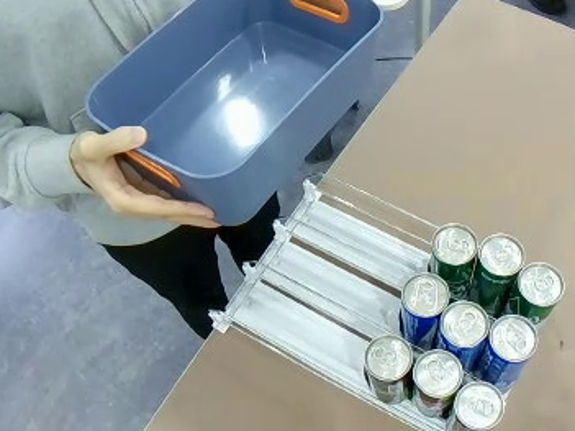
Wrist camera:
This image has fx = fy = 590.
depth reading for the cans at <464, 330> (mm): 575
measured depth of the surface at <390, 322> (mm): 734
lens-to-surface at <525, 72> distance (mm): 913
the surface at <405, 77> depth (from camera) (mm): 943
camera depth of the surface at <151, 413> (mm): 1650
distance the cans at <464, 330> to the surface at <405, 77> (mm): 505
